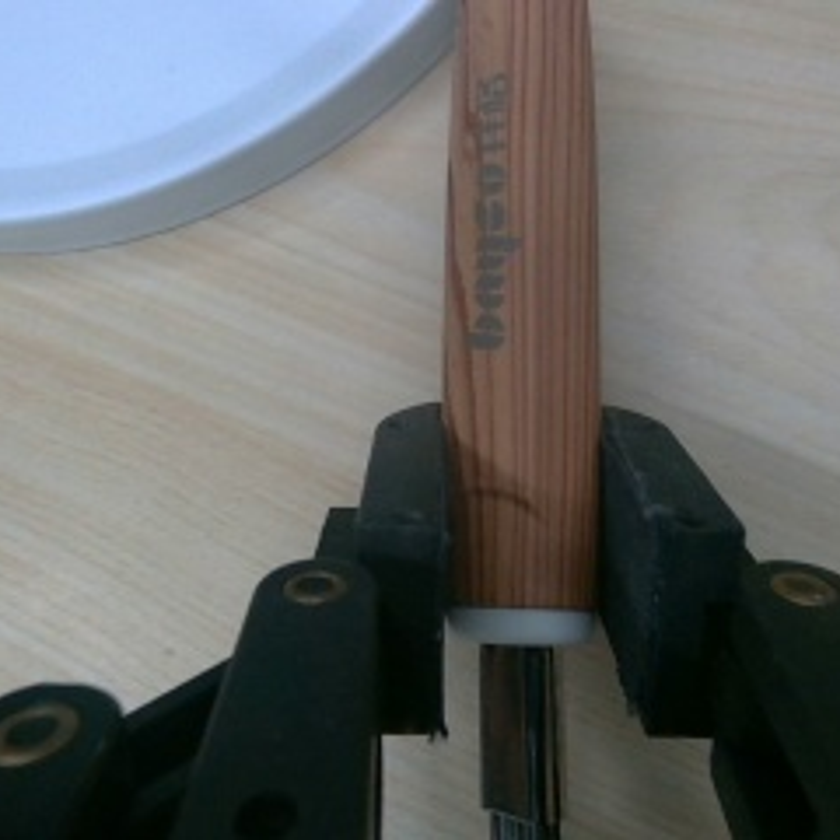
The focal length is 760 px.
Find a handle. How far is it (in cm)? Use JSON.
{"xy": [519, 215], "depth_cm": 8.6}
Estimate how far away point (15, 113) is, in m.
0.15
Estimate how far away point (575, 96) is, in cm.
8.8
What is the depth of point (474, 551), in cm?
8.3
